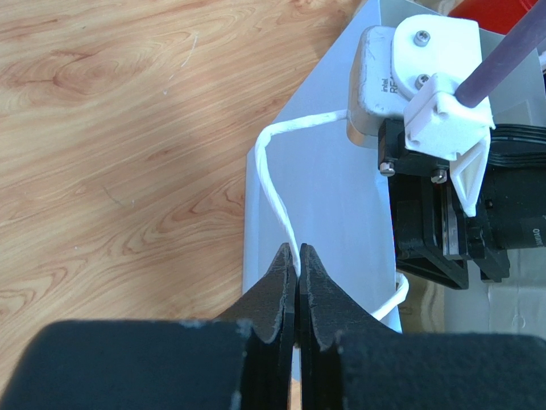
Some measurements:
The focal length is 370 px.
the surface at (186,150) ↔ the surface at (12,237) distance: 0.18 m
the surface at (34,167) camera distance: 0.36 m
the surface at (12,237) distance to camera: 0.34 m
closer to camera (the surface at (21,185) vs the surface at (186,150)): the surface at (21,185)
